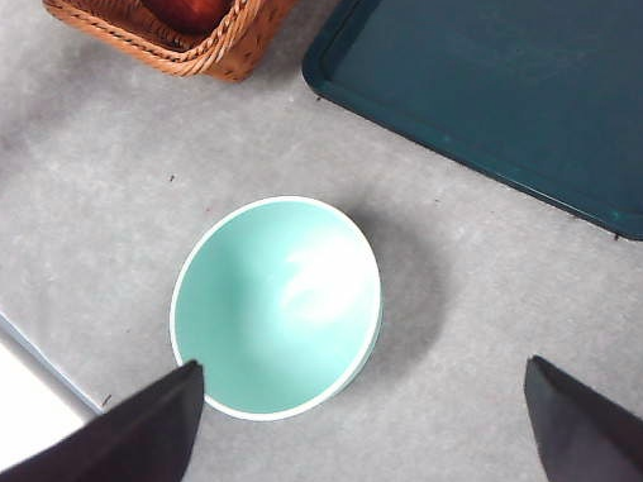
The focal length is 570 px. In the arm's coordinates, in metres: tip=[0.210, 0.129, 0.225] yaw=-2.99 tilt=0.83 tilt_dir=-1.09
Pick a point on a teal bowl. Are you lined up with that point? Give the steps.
Teal bowl: pixel (276, 305)
Spot straight below the gripper: (490, 442)
Offset right in the picture ≈ -0.126 m
Offset up in the picture ≈ 0.082 m
Picture right, in the arm's axes = (cos(yaw), sin(yaw)) = (cos(-2.99), sin(-2.99)) = (-0.989, -0.151)
Picture up, in the arm's axes = (-sin(yaw), cos(yaw)) = (0.151, -0.989)
Move = offset right × picture right + offset up × picture up = -0.126 × (-0.989, -0.151) + 0.082 × (0.151, -0.989) = (0.137, -0.062) m
New position = tip + move = (0.210, 0.129) + (0.137, -0.062) = (0.347, 0.067) m
Length of the move = √(0.137² + (-0.062)²) = 0.150 m
Lined up (within 0.02 m)? 0.150 ≥ 0.02, so no
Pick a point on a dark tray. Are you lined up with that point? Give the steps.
Dark tray: pixel (544, 71)
Spot straight below the gripper: (490, 442)
Offset right in the picture ≈ 0.051 m
Offset up in the picture ≈ 0.217 m
Picture right, in the arm's axes = (cos(yaw), sin(yaw)) = (cos(-2.99), sin(-2.99)) = (-0.989, -0.151)
Picture up, in the arm's axes = (-sin(yaw), cos(yaw)) = (0.151, -0.989)
Move = offset right × picture right + offset up × picture up = 0.051 × (-0.989, -0.151) + 0.217 × (0.151, -0.989) = (-0.018, -0.222) m
New position = tip + move = (0.210, 0.129) + (-0.018, -0.222) = (0.192, -0.093) m
Length of the move = √((-0.018)² + (-0.222)²) = 0.223 m
Lined up (within 0.02 m)? 0.223 ≥ 0.02, so no
